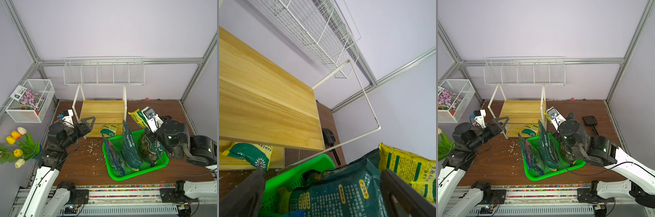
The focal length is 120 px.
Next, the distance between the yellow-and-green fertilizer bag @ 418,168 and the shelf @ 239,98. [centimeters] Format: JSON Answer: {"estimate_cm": 31.2}
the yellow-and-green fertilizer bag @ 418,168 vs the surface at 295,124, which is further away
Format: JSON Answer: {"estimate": "surface at 295,124"}
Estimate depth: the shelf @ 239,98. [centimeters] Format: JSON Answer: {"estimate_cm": 18.9}
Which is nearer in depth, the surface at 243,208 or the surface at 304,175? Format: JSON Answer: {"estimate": "surface at 243,208"}
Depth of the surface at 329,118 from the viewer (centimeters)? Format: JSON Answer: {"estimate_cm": 91.0}
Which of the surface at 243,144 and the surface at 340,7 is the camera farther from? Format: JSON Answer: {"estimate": "surface at 340,7"}
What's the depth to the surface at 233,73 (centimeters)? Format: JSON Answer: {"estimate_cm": 19.6}
